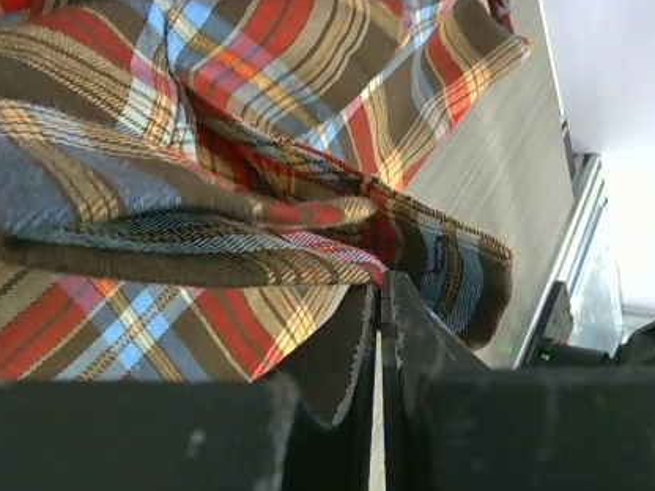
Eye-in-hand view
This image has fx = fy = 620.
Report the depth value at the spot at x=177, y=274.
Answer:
151 millimeters
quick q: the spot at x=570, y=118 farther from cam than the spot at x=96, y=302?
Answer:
yes
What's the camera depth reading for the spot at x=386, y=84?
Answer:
323 millimeters
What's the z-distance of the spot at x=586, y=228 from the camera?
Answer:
712 millimeters
